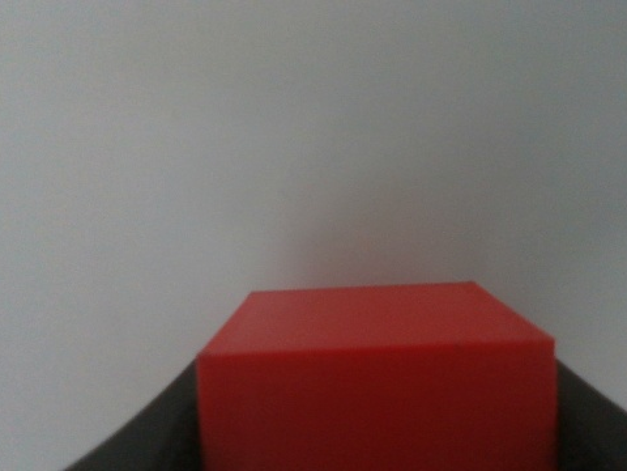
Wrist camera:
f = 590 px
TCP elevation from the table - 3.6 cm.
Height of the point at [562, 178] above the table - 0.0 cm.
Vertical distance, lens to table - 15.1 cm.
